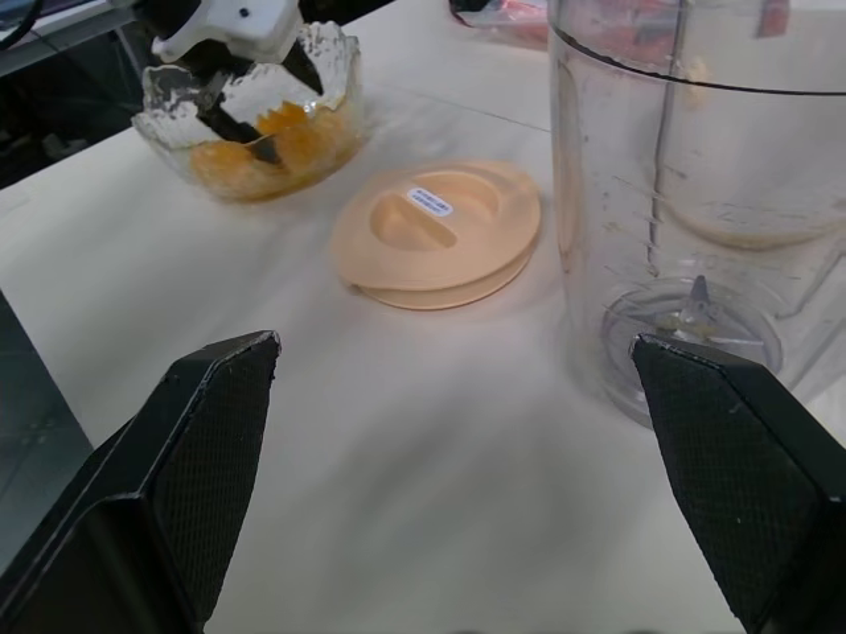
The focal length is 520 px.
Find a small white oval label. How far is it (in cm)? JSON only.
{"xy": [421, 197], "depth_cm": 32.8}
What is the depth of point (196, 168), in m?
0.391
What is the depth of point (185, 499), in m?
0.062
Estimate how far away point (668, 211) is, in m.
0.143
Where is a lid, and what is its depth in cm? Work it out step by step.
Pixel: (444, 231)
Opposite edges: (332, 242), (539, 228)
Apparent size = √((539 − 332)² + (242 − 228)²) = 207 px
True size ≈ 12.7 cm
Distance from the camera = focal length × true size ÷ apparent size = 520 × 12.7 ÷ 207 = 31.9 cm
